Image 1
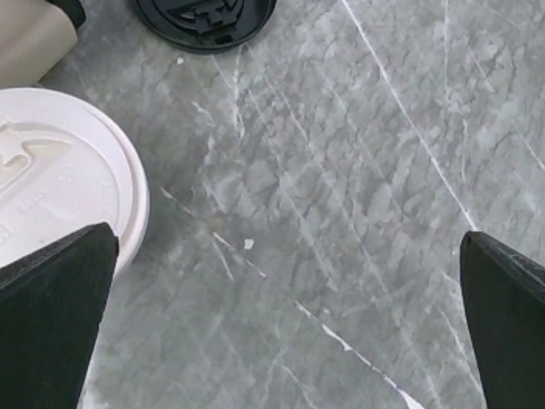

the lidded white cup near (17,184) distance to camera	0.23 meters.
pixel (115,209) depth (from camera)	0.23 meters.
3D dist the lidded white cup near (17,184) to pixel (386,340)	0.23 meters.
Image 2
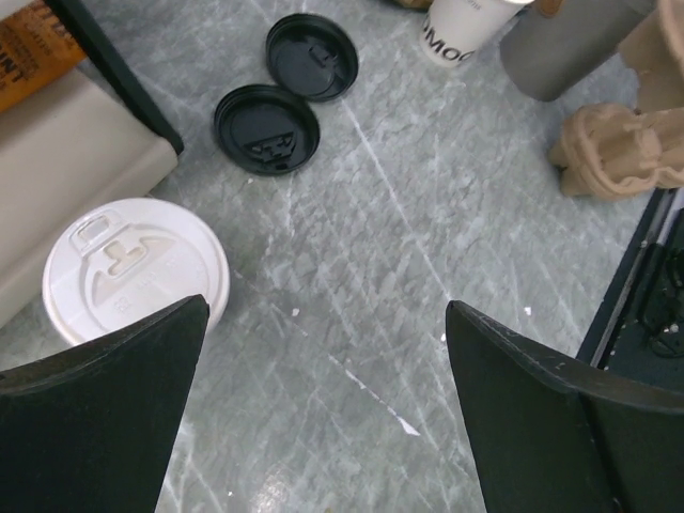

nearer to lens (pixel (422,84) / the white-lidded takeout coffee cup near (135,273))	The white-lidded takeout coffee cup near (135,273).
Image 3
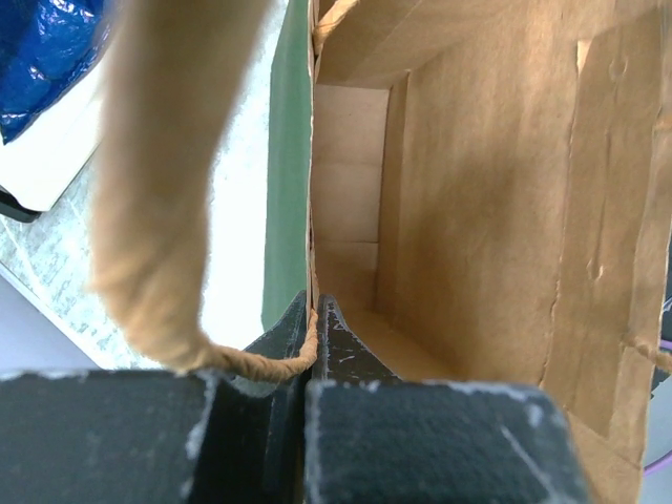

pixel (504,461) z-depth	0.03 meters.
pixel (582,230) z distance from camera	0.17 meters.
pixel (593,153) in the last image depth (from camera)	0.16 meters.
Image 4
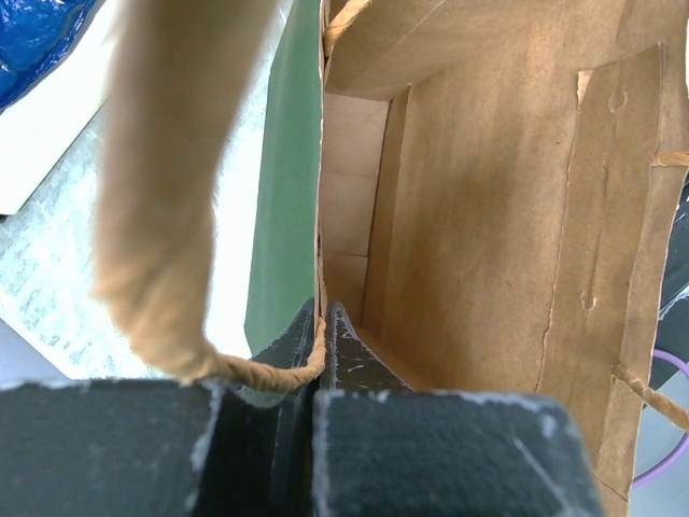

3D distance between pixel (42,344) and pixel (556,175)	0.46 meters.
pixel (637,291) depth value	0.15 meters.
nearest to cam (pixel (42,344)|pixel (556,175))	Pixel (556,175).
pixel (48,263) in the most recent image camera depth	0.40 meters.
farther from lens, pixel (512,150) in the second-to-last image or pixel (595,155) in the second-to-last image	Pixel (512,150) in the second-to-last image.
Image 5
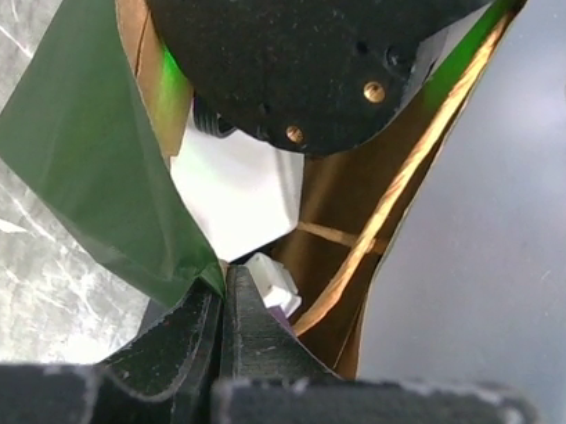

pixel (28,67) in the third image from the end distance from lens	0.35 meters.
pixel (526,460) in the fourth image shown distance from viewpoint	0.03 meters.
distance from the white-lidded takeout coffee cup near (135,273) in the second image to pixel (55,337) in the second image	0.13 meters.
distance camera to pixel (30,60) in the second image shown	0.28 meters.
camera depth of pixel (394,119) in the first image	0.40 meters.
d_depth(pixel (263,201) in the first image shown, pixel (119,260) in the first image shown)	0.13 meters.
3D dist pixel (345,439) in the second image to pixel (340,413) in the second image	0.02 meters.
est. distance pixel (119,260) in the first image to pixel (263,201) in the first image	0.15 meters.
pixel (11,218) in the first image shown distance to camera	0.23 meters.
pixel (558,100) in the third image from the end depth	0.18 meters.
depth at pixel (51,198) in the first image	0.23 meters.
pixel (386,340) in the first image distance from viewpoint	0.37 meters.
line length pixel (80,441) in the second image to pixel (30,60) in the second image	0.31 meters.
